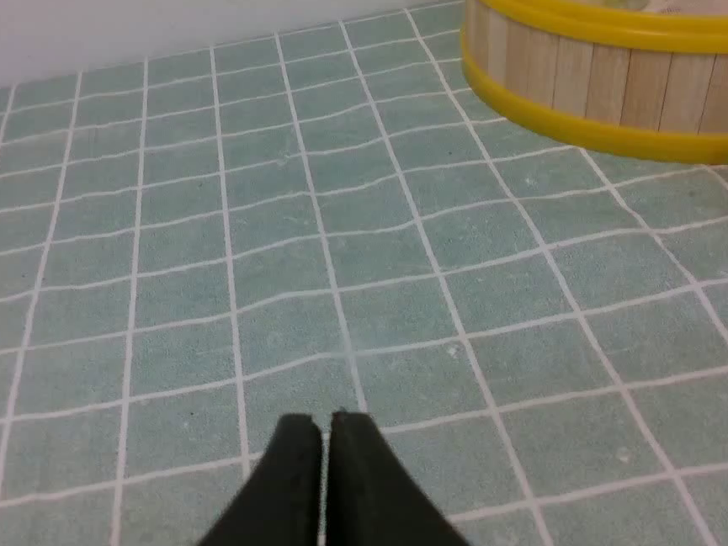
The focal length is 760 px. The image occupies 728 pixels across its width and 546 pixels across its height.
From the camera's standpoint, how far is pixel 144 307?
13.36 inches

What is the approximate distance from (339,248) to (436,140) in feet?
0.347

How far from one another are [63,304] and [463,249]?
0.188 meters

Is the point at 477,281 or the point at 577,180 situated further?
the point at 577,180

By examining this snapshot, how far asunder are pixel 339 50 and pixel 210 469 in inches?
13.51

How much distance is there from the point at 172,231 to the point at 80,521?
0.538ft

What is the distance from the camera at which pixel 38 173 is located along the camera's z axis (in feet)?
1.421

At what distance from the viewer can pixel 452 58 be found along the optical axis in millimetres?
505

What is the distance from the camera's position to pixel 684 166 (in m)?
0.396

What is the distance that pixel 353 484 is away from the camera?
0.300 feet

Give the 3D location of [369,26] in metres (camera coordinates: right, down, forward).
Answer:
(0.003, -0.178, 0.553)

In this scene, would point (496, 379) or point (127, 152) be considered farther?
point (127, 152)

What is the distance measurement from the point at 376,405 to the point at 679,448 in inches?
4.16

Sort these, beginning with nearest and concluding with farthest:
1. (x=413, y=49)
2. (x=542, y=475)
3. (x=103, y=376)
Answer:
(x=542, y=475), (x=103, y=376), (x=413, y=49)

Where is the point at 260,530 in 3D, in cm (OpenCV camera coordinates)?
(-1.1, 2.7, 8.0)

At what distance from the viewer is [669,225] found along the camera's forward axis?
1.191 ft

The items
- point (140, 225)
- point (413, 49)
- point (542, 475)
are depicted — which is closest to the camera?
point (542, 475)

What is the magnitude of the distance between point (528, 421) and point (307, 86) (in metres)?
0.288

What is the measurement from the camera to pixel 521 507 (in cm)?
25.7

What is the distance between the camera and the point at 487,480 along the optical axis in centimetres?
26.5

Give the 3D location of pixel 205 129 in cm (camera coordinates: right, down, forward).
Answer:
(-9.6, -8.7, 45.8)

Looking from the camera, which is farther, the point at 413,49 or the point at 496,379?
the point at 413,49

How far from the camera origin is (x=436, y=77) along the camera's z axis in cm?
48.6
